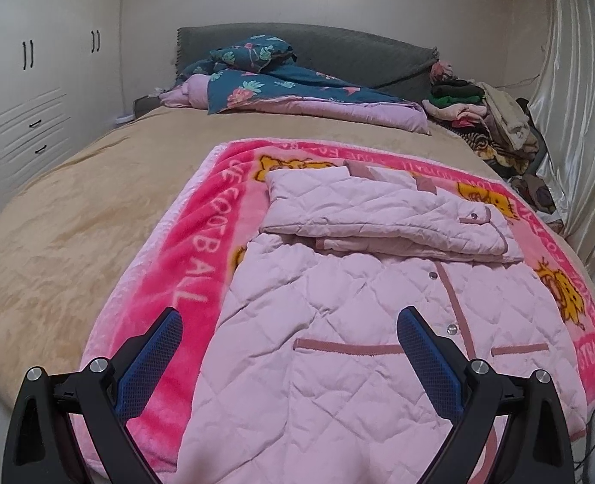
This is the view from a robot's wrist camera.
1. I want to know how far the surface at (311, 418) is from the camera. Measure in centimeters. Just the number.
19.2
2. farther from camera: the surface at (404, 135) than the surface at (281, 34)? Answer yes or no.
no
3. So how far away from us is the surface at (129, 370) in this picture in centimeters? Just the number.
6.4
